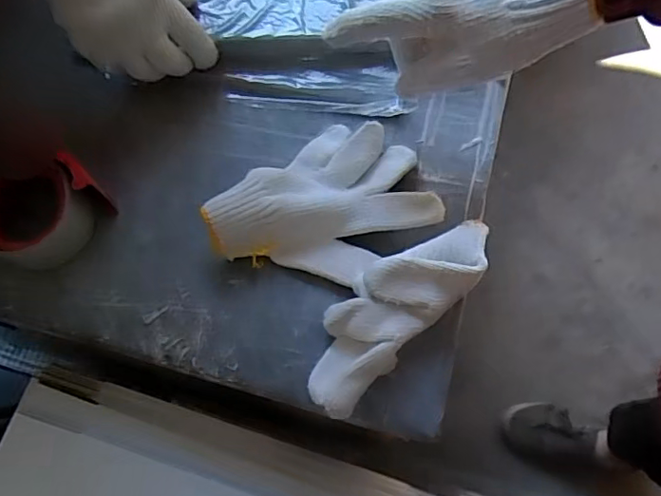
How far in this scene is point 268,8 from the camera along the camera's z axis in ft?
1.551

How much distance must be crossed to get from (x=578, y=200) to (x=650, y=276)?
0.646 ft

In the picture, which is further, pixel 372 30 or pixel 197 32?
pixel 197 32

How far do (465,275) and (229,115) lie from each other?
0.820 feet

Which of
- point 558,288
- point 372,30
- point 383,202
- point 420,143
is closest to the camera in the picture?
point 372,30

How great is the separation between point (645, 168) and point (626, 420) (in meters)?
0.536

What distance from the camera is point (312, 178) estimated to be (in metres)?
0.447

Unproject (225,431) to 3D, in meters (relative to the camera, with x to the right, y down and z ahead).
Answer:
(-0.097, 0.170, 0.500)

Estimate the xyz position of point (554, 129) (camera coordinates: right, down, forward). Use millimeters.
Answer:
(466, -246, 1126)

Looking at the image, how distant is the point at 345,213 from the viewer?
1.368ft

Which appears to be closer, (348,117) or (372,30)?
(372,30)

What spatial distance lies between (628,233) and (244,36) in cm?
88.7

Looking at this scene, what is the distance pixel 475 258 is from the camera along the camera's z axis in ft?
1.230

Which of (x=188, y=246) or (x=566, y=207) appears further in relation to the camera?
(x=566, y=207)

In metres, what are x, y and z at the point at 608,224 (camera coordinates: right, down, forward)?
(0.544, -0.046, 1.059)

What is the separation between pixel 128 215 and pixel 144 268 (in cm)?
4.8

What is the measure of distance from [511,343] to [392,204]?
2.224ft

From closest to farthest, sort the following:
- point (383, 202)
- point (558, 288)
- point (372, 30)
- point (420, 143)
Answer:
point (372, 30)
point (383, 202)
point (420, 143)
point (558, 288)

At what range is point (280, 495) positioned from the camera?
1.538 ft

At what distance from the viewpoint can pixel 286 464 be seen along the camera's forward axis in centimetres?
48.8

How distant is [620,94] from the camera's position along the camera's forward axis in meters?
1.107

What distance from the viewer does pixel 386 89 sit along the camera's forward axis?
463 millimetres

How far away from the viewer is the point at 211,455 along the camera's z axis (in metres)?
0.475
